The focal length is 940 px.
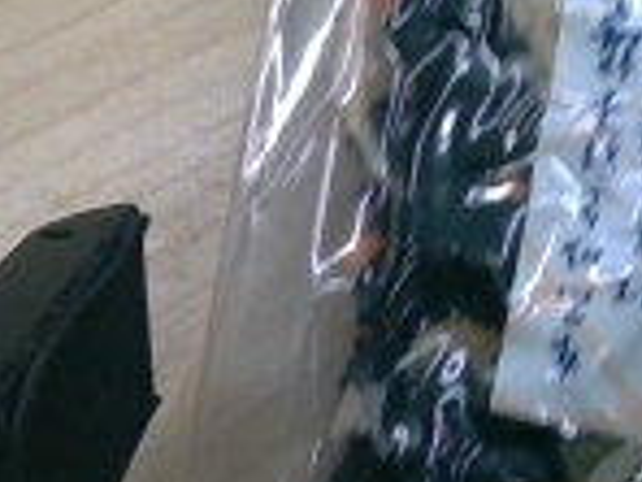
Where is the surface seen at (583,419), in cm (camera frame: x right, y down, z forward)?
(2.9, 2.0, 10.4)

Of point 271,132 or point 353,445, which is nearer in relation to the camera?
point 353,445

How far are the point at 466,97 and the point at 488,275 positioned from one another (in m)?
0.021

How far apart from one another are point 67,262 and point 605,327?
2.29 inches

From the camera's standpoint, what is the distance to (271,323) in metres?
0.126

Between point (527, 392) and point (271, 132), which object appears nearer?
point (527, 392)

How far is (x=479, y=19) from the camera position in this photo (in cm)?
10.8

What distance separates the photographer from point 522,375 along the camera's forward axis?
10.5cm

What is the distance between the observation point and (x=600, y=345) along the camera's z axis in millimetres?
104

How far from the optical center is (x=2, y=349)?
0.225 feet

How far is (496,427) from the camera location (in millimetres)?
105

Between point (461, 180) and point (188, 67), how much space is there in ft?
0.166

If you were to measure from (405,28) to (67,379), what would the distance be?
59 millimetres

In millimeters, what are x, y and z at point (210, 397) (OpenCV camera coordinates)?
(-14, 20, 123)

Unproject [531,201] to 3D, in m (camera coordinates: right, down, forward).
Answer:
(0.024, -0.004, 0.105)

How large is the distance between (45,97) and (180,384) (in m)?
0.046

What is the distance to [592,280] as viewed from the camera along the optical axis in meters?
0.104

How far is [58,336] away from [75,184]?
0.062m

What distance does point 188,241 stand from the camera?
0.130 meters

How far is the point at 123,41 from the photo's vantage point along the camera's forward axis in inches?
5.49
